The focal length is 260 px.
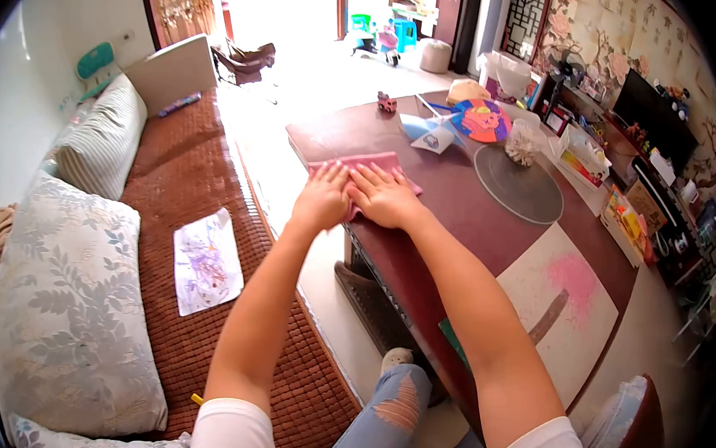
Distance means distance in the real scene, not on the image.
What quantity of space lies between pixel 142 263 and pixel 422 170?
86.0 centimetres

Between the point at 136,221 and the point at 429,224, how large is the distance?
0.943 m

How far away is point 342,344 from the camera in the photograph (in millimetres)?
951

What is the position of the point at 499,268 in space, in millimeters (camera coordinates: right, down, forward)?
(224, 67, 368)

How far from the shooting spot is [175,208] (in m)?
0.757

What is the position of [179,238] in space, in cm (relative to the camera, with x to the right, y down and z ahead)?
(-56.3, 4.0, 69.1)

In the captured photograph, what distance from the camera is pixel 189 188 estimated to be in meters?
0.815

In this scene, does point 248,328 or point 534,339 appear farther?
point 534,339

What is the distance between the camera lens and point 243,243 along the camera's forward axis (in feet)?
2.270

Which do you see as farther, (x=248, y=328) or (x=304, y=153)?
(x=304, y=153)

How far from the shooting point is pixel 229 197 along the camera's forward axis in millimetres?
788

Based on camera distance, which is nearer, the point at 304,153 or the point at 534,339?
the point at 534,339

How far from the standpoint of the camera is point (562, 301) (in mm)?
333

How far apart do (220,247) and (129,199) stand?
0.619m

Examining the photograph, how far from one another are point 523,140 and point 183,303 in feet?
3.145

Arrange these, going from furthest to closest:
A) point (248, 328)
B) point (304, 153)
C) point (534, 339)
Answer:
point (304, 153) > point (534, 339) > point (248, 328)

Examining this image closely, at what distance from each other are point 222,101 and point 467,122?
193.6 cm

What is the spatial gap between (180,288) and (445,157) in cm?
75.1

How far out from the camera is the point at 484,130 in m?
0.575

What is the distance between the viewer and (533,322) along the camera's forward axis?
1.027ft

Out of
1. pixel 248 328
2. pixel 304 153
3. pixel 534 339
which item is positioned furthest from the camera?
pixel 304 153

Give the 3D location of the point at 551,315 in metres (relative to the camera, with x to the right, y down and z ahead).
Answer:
(0.314, 0.142, 0.318)

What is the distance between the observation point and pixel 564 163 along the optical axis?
55.3 cm
